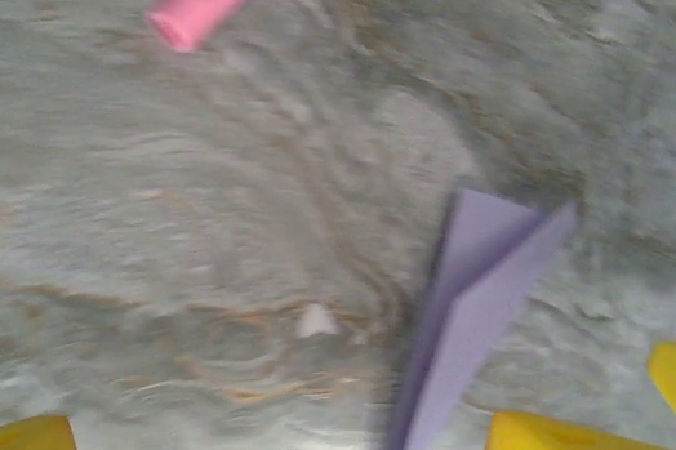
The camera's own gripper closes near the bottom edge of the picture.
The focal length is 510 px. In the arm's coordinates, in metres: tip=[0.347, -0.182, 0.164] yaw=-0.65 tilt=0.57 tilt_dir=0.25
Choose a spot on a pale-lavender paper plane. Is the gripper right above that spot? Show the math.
Pale-lavender paper plane: at (501, 244)
Going straight down, the gripper lands at: (158, 328)
Gap right in the picture ≈ 0.203 m
Gap up in the picture ≈ 0.037 m
Picture right, in the arm's axes = (cos(yaw), sin(yaw)) = (cos(-0.65), sin(-0.65)) = (0.796, -0.605)
Picture up, in the arm's axes = (-sin(yaw), cos(yaw)) = (0.605, 0.796)
Move = gap right · picture right + gap up · picture up = 0.203 · (0.796, -0.605) + 0.037 · (0.605, 0.796) = (0.184, -0.093) m
New position = tip + move = (0.347, -0.182) + (0.184, -0.093) = (0.531, -0.275) m
Length of the move = √(0.184² + (-0.093)²) = 0.206 m
Lined up (within 0.02 m)? 0.206 ≥ 0.02, so no
